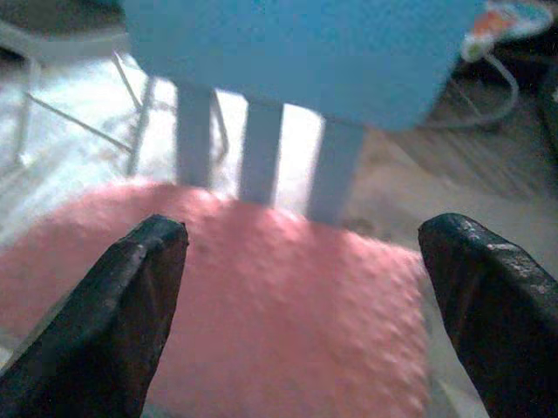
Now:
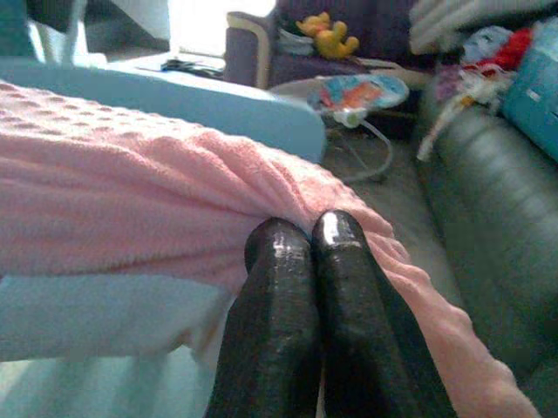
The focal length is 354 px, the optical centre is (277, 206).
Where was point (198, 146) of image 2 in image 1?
moved
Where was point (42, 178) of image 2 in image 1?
out of view
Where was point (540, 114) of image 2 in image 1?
out of view
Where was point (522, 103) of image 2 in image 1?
out of view
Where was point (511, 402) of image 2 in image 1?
out of view
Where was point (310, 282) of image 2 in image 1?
on the gripper
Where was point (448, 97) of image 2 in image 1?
out of view
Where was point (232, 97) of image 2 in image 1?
out of view
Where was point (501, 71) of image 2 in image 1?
out of view
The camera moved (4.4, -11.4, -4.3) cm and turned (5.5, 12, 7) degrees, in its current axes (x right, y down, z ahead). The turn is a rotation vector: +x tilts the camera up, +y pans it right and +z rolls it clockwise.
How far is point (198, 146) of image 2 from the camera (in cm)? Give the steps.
Same point in image 1: it moved, so can't triangulate
Depth ~ 11.2 cm
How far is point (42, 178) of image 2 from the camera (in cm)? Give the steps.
Same point in image 1: out of view, so can't triangulate
Depth ~ 10.3 cm
